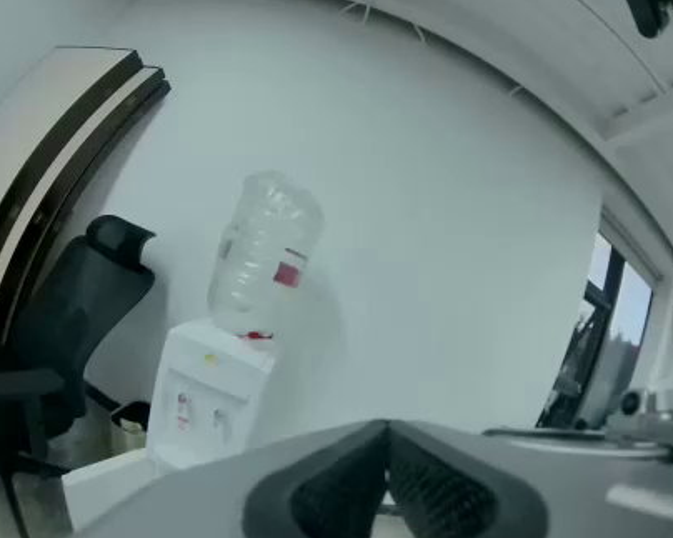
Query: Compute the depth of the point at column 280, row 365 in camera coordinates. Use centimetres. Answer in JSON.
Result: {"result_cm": 102.7}
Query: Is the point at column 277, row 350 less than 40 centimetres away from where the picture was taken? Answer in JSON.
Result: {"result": false}
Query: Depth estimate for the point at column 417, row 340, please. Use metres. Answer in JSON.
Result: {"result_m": 1.062}
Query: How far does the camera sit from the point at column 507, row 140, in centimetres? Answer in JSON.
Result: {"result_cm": 117.6}
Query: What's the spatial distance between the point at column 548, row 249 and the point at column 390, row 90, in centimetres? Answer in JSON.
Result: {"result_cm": 123.2}
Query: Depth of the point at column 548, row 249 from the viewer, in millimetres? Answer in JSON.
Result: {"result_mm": 1144}
